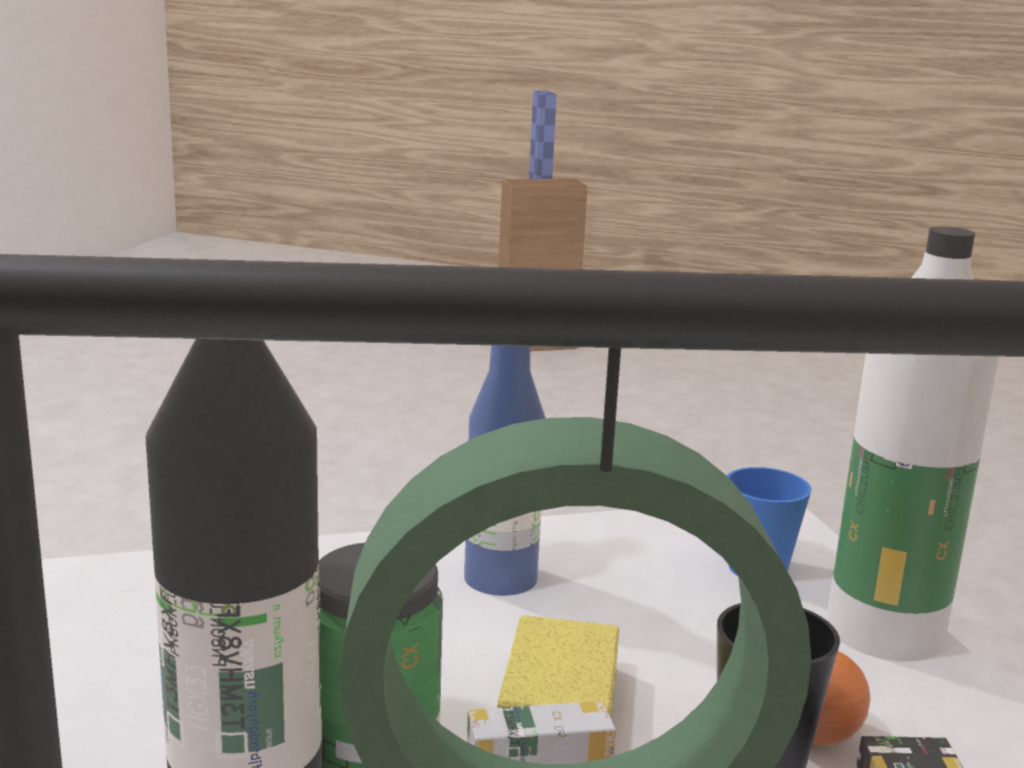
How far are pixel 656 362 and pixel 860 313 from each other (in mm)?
3325

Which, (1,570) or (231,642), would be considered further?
(231,642)

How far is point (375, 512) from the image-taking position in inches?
98.15

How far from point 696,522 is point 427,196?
431.0 cm

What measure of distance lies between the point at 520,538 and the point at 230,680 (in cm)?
33.9

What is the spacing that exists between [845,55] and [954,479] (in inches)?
131.22

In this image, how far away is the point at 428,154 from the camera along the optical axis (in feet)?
14.459

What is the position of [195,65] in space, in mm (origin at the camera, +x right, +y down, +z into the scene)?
(-1212, -1220, 4581)

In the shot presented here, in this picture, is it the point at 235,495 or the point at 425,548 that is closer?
the point at 425,548

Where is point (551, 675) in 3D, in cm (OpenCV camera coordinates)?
(2.6, 18.9, 77.6)

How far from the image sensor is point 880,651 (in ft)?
2.879

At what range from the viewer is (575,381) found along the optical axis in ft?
10.898

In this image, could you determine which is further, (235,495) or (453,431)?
(453,431)

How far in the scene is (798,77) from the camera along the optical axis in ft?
12.908

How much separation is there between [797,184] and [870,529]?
3.352m

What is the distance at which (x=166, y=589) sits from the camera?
62.4 cm

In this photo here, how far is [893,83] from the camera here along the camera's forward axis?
385.3 centimetres

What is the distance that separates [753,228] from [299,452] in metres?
3.690

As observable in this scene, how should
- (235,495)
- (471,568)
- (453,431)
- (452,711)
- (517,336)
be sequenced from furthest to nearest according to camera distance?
1. (453,431)
2. (471,568)
3. (452,711)
4. (235,495)
5. (517,336)

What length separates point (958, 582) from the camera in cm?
231.2

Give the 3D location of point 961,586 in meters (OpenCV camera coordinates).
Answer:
(0.863, 0.389, 2.297)

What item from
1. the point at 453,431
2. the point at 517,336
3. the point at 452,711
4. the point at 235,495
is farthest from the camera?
the point at 453,431

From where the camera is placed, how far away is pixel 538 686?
0.764 m
